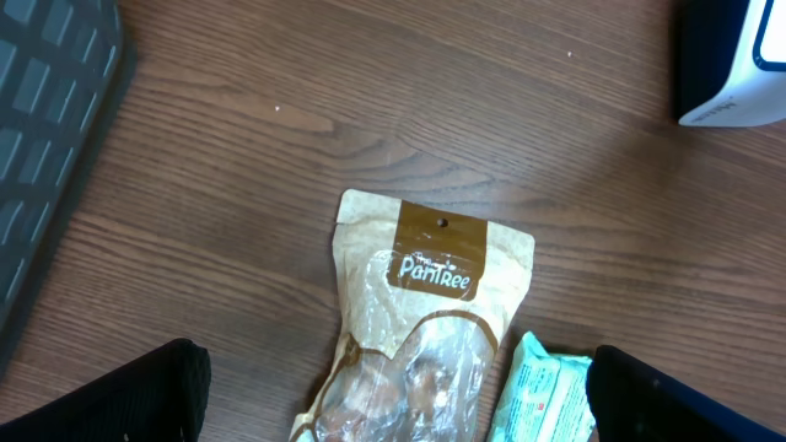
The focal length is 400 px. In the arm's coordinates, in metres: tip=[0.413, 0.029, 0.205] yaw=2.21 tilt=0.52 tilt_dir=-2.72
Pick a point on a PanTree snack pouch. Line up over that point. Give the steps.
PanTree snack pouch: pixel (435, 264)
Where the gripper would land: (360, 283)
Gap right in the picture ≈ 0.053 m
Gap up in the picture ≈ 0.013 m
Picture right, in the arm's axes = (cos(yaw), sin(yaw)) = (cos(2.21), sin(2.21)) = (-0.597, 0.803)
Picture up, in the arm's axes = (-sin(yaw), cos(yaw)) = (-0.803, -0.597)
Move = gap right × picture right + gap up × picture up = 0.053 × (-0.597, 0.803) + 0.013 × (-0.803, -0.597) = (-0.042, 0.035) m
Target = tip + move = (0.413, 0.029) + (-0.042, 0.035) = (0.371, 0.064) m
Length of the move = √((-0.042)² + 0.035²) = 0.055 m
Already lined up (within 0.02 m)? 0.055 ≥ 0.02, so no
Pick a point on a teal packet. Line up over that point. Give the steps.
Teal packet: pixel (544, 415)
Where the gripper would land: (360, 283)
Gap right in the picture ≈ 0.134 m
Gap up in the picture ≈ -0.097 m
Picture right, in the arm's axes = (cos(yaw), sin(yaw)) = (cos(2.21), sin(2.21)) = (-0.597, 0.803)
Picture up, in the arm's axes = (-sin(yaw), cos(yaw)) = (-0.803, -0.597)
Move = gap right × picture right + gap up × picture up = 0.134 × (-0.597, 0.803) + (-0.097) × (-0.803, -0.597) = (-0.002, 0.166) m
Target = tip + move = (0.413, 0.029) + (-0.002, 0.166) = (0.411, 0.195) m
Length of the move = √((-0.002)² + 0.166²) = 0.166 m
Already lined up (within 0.02 m)? 0.166 ≥ 0.02, so no
